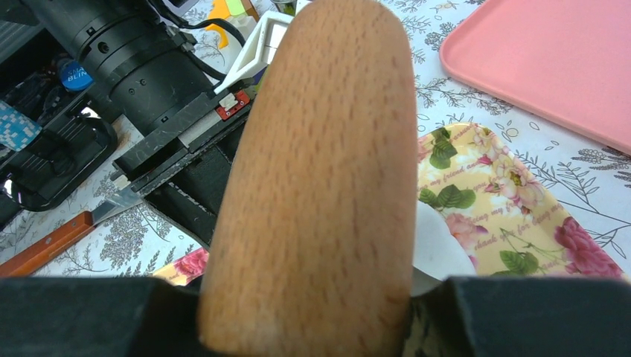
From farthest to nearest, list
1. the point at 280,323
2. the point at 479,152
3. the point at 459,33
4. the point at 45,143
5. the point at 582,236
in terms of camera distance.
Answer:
1. the point at 45,143
2. the point at 459,33
3. the point at 479,152
4. the point at 582,236
5. the point at 280,323

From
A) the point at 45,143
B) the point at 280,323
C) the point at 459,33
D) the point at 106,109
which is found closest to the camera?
the point at 280,323

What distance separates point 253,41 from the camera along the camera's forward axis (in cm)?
17.6

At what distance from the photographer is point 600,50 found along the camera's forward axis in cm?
22.5

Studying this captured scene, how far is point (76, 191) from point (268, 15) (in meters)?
0.36

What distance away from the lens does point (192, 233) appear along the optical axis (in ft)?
0.76

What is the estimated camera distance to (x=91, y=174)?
395mm

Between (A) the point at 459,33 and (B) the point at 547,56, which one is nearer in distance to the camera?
(B) the point at 547,56

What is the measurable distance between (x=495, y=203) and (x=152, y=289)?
0.696ft

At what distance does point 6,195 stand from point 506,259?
530mm

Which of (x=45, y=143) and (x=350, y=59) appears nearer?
(x=350, y=59)

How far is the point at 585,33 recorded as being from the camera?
23.6cm

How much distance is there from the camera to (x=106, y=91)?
0.19 meters

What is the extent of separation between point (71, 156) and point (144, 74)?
0.29 metres

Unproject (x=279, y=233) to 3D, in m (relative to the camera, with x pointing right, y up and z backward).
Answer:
(-0.006, -0.008, -0.051)

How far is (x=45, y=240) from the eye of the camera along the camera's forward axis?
1.096 ft

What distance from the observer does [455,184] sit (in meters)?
0.22

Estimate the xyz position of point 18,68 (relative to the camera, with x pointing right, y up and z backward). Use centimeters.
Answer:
(-37.7, 14.4, -40.1)

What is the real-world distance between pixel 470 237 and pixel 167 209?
19.7cm

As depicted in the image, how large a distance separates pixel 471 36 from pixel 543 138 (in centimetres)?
11.5

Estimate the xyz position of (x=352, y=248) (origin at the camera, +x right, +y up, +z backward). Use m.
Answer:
(0.005, -0.010, -0.051)

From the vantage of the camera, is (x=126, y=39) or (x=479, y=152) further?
(x=479, y=152)

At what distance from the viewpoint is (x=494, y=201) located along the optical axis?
0.20 meters
